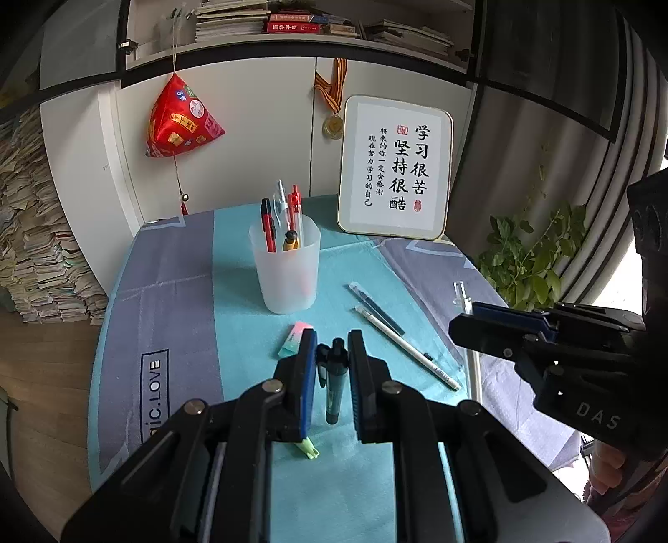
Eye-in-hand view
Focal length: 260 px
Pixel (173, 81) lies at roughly 14 inches from the camera.
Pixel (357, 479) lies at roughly 7 inches from the camera.
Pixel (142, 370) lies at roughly 8 inches from the camera.
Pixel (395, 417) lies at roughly 3 inches from the camera.
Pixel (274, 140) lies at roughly 23 inches from the camera.
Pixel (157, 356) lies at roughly 9 inches from the camera.
